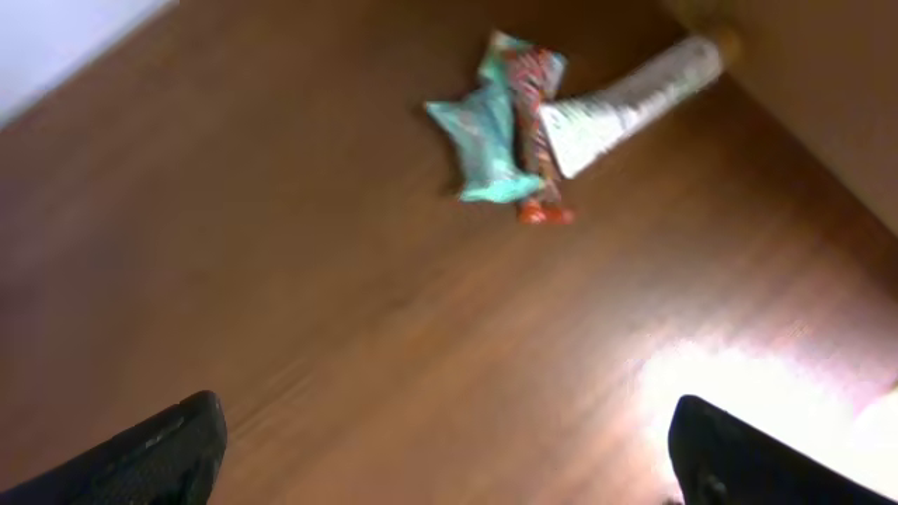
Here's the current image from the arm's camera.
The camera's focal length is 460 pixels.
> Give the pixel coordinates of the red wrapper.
<533, 118>
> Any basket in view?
No
